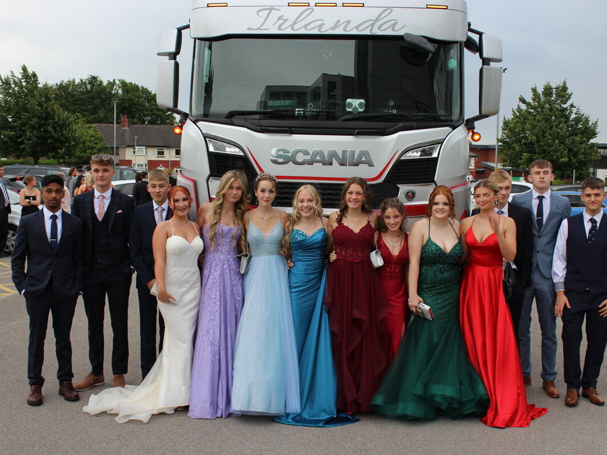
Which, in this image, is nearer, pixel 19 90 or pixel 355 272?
pixel 355 272

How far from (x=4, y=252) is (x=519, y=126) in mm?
34694

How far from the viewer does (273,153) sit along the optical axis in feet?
18.1

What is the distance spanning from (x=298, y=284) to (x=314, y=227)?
1.60 ft

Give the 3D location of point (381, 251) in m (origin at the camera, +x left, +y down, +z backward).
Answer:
(-0.64, 0.19, -4.94)

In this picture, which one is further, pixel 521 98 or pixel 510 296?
pixel 521 98

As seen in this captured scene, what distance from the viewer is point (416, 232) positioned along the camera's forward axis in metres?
4.91

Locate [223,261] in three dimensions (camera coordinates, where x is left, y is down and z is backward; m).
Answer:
(0.65, 0.28, -4.93)

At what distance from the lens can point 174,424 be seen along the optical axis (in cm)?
446

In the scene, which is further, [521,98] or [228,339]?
[521,98]

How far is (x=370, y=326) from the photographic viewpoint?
4756mm

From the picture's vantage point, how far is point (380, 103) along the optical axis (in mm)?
5702

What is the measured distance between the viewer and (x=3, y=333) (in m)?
6.97

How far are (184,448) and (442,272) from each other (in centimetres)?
238

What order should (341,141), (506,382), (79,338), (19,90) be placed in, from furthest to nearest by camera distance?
(19,90) → (79,338) → (341,141) → (506,382)

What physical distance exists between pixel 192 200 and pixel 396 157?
190 cm

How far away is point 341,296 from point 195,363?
126 centimetres

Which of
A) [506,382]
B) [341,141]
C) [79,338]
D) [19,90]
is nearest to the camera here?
[506,382]

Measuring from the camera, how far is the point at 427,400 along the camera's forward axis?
450cm

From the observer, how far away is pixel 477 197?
4949mm

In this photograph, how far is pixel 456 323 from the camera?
483 cm

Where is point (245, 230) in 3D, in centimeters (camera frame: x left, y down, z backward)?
(48, 3, -502)

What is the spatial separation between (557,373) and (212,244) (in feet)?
11.3
